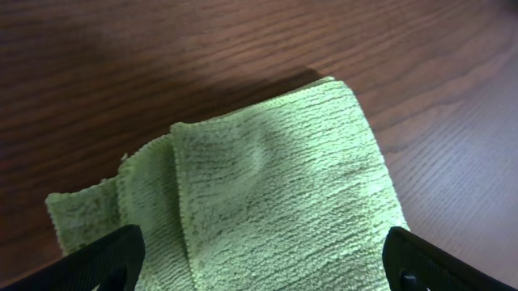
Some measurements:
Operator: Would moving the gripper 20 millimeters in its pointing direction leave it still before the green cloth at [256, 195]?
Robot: yes
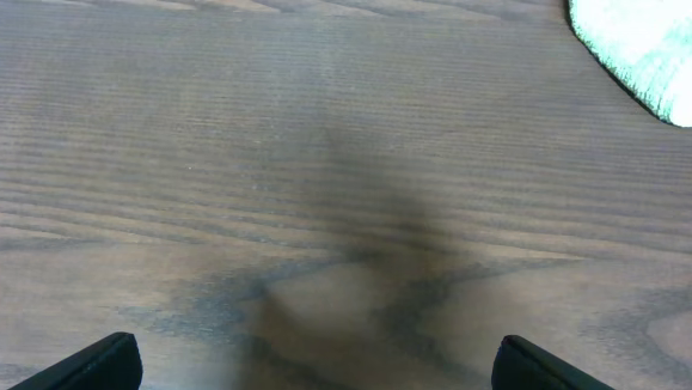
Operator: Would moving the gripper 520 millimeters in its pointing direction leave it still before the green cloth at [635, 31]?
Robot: no
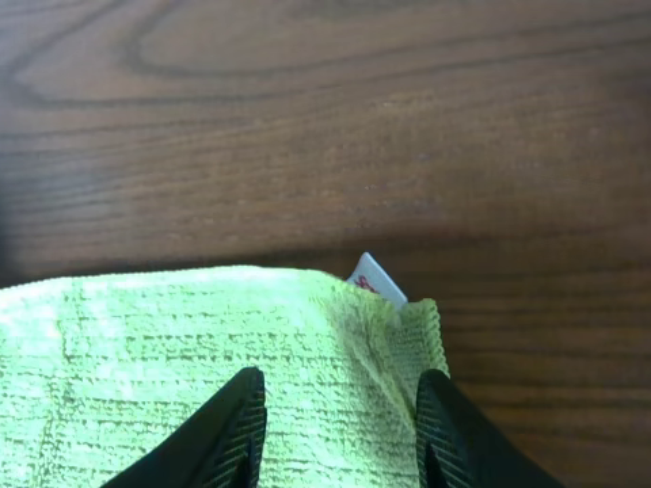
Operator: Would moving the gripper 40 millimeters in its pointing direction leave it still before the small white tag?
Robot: yes
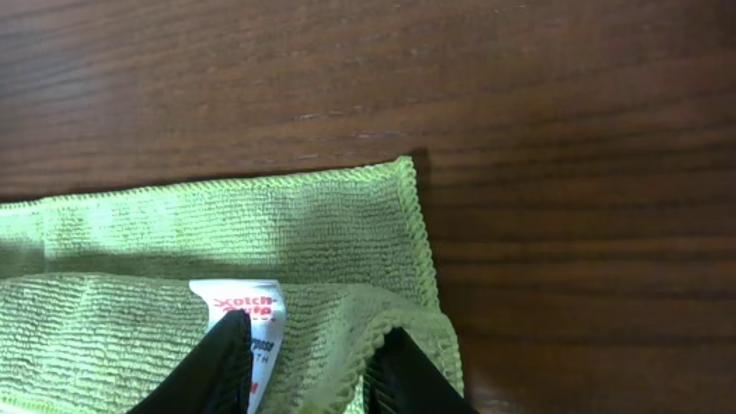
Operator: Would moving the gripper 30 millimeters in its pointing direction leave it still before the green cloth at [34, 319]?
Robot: yes
